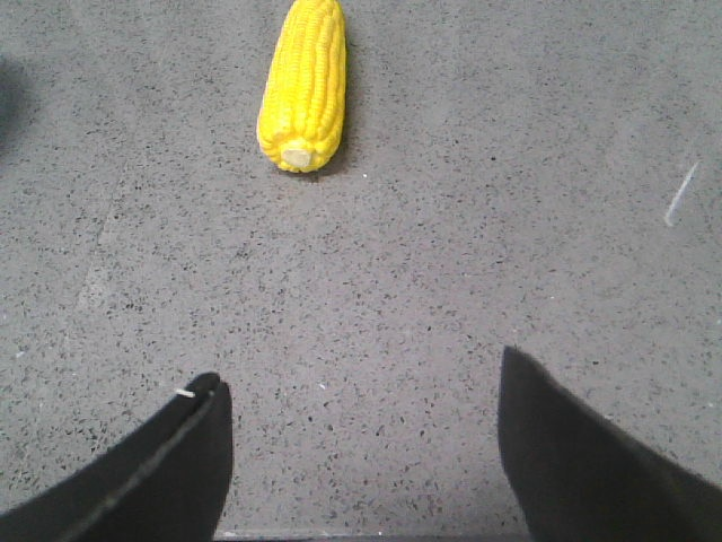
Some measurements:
Operator: I need to know which of the point at (43, 169) and the point at (410, 403) is farther from the camera.
Robot: The point at (43, 169).
Operator: Is the gap between the camera and the point at (649, 215) smaller than 18 cm?
Robot: No.
Operator: What depth does the camera see the point at (619, 390) at?
Robot: 26.5 cm.
